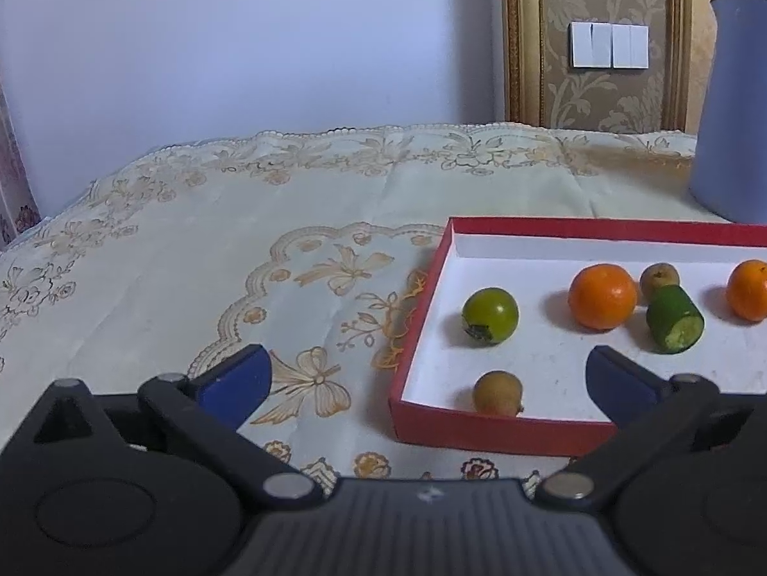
(1) does moving the blue kettle to the small brown fruit at <499, 390> mean bringing it closer to the camera or farther from the camera?
Solution: Closer.
(2) Is the 2.3 cm opening of the gripper too small for the small green round fruit at <488, 312>? Return a boolean.
Solution: True
(3) In the image, going from the small brown fruit at <499, 390> to the blue kettle, is the direction up or down?
Solution: Up.
(4) Does the small brown fruit at <499, 390> have to shift right or left so it's in the horizontal middle of the photo?
Solution: Left.
(5) Relative to the small brown fruit at <499, 390>, which way is the blue kettle in the photo: right or left?
Solution: Right.
(6) Going by the image alone, is the small green round fruit at <488, 312> on the right or the left of the blue kettle?
Solution: Left.
(7) To be placed on the blue kettle, does the small green round fruit at <488, 312> have to go down or up in the frame?
Solution: Up.
